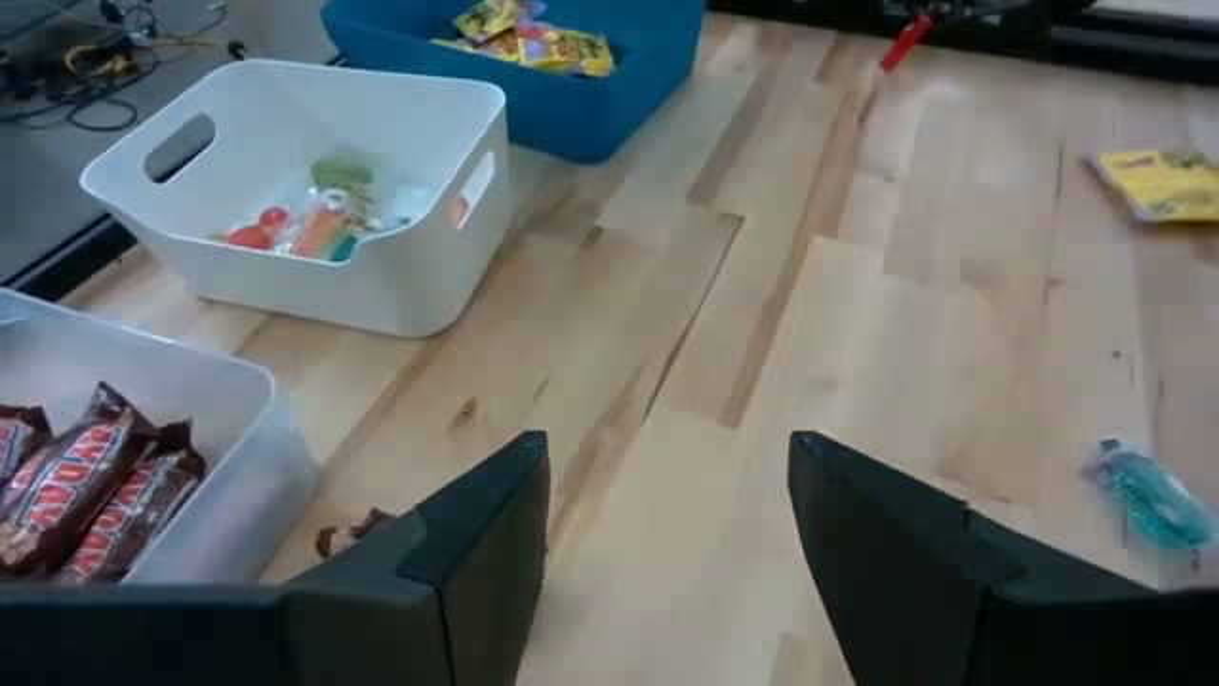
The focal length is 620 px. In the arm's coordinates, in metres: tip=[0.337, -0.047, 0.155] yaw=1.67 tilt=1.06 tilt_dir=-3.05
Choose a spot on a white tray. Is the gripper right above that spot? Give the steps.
White tray: at (286, 172)
Where the gripper would land: (638, 679)
Gap right in the image: about -0.236 m
Gap up in the image: about 0.314 m
Image right, in the arm's axes = (cos(yaw), sin(yaw)) = (cos(1.67), sin(1.67)) = (-0.099, 0.995)
Image up, in the arm's axes = (-sin(yaw), cos(yaw)) = (-0.995, -0.099)
Move = gap right * image right + gap up * image up = -0.236 * (-0.099, 0.995) + 0.314 * (-0.995, -0.099) = (-0.289, -0.266) m
Target = tip + move = (0.337, -0.047) + (-0.289, -0.266) = (0.048, -0.313) m
Distance to move = sqrt((-0.289)^2 + (-0.266)^2) = 0.393 m
Lined up (within 0.02 m)? 0.393 >= 0.02, so no
